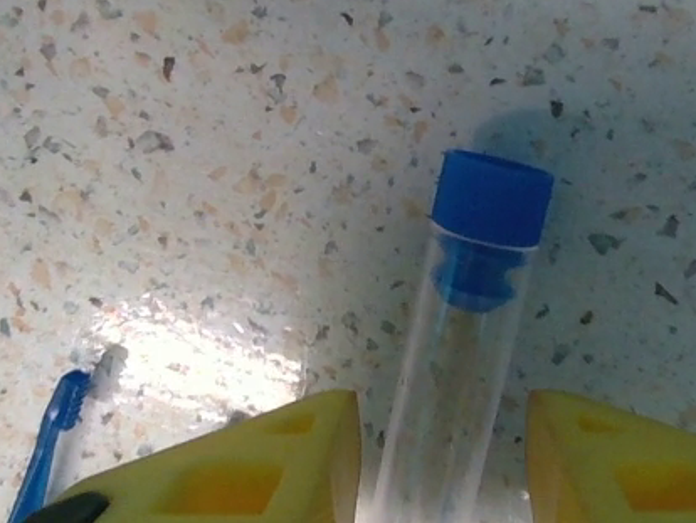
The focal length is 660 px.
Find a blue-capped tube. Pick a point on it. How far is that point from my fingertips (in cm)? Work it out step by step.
Where the fingertips would meet: at (442, 424), depth ≈ 9.3 cm
Blue-capped tube: at (488, 216), depth ≈ 8.9 cm
Forward = object depth − fingertip depth = 8.9 − 9.3 = -0.4 cm
Right of the fingertips ≈ 0.6 cm
Down from the fingertips ≈ -3.0 cm
Straight-line distance = √(forward² + right² + down²) = √((-0.4)² + 0.6² + (-3.0)²) = 3.1 cm
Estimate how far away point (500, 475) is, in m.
0.103
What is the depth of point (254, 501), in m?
0.072
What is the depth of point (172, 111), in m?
0.102
